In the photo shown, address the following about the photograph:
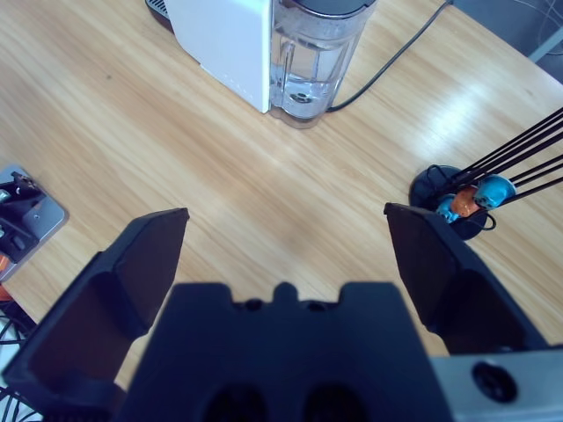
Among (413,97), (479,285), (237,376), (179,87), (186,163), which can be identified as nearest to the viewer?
(237,376)

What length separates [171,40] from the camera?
39.7cm

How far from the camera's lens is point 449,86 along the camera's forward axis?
0.422m

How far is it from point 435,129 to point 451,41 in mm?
188

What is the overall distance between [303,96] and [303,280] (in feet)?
0.747

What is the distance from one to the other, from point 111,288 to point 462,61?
1.905 feet

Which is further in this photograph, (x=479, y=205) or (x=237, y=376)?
(x=479, y=205)

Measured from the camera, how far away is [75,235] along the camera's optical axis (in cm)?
31.4

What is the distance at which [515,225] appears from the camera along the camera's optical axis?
14.62 inches

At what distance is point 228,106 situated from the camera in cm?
37.7

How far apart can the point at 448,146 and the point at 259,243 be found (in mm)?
319

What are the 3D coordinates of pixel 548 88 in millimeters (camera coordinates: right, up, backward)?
(460, 238, -442)

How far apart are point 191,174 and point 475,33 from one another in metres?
0.552

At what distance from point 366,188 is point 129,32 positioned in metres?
0.431

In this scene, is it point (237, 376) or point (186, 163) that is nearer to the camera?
point (237, 376)

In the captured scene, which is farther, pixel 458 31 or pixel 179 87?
pixel 458 31

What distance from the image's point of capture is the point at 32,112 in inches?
13.70

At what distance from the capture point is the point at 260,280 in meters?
0.321

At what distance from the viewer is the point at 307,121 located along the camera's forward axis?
0.367 m

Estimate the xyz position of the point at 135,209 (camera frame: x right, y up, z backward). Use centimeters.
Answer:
(-19.3, 1.6, -32.8)

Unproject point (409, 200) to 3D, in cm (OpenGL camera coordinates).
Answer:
(17.0, 3.2, -36.5)

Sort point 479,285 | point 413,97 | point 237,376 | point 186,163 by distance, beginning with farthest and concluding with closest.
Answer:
point 413,97 → point 186,163 → point 479,285 → point 237,376

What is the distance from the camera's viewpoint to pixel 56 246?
30.9 cm
